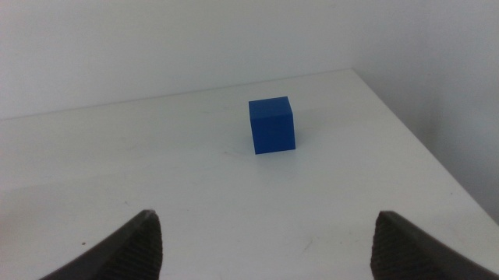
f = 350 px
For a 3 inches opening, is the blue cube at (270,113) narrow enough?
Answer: yes
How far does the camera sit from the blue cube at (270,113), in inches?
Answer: ~16.4 inches
